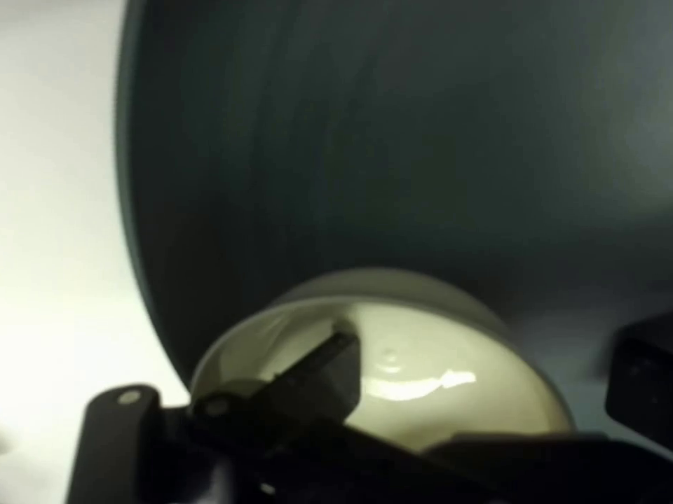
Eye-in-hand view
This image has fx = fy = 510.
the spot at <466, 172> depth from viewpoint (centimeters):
12.3
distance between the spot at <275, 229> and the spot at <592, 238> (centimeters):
8.2
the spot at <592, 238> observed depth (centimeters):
12.8
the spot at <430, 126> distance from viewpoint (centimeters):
11.8
